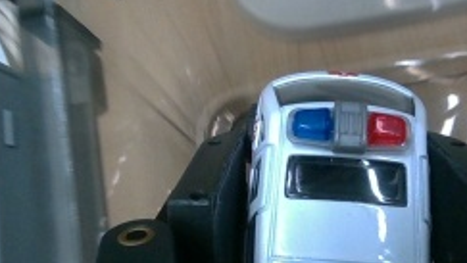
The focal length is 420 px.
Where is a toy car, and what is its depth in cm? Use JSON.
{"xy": [337, 240], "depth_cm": 8.3}
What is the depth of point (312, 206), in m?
0.086
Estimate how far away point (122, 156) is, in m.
0.221
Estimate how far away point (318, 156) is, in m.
0.090
